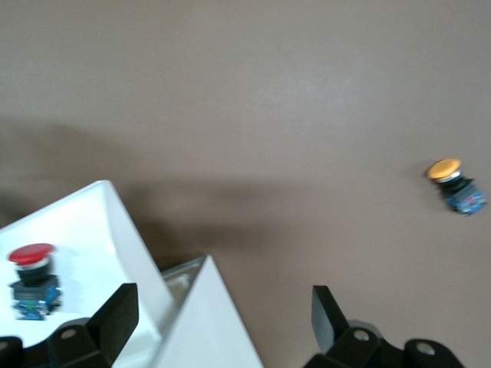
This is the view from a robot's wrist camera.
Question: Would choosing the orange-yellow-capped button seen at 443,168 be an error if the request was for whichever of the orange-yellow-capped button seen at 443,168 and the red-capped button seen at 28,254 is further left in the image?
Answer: Yes.

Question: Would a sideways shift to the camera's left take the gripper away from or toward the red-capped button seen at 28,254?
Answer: Toward.

